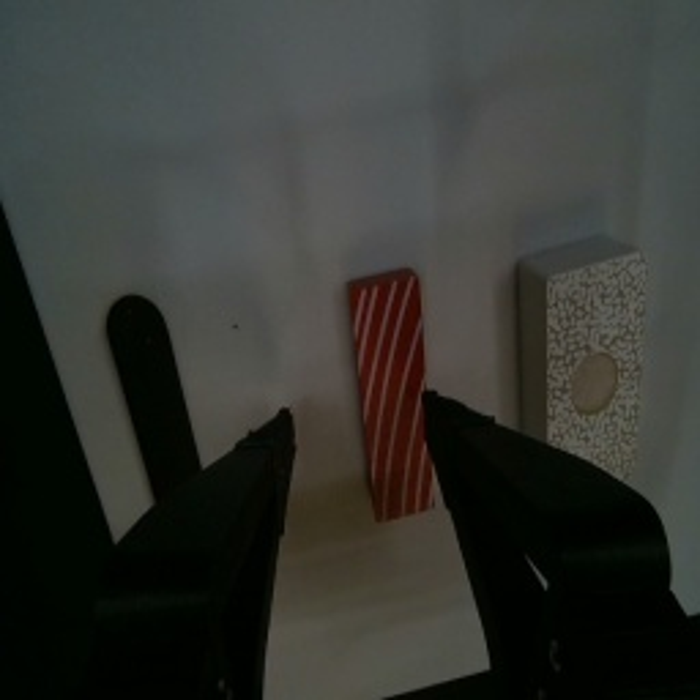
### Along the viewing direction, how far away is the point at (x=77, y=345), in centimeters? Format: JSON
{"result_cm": 17.3}

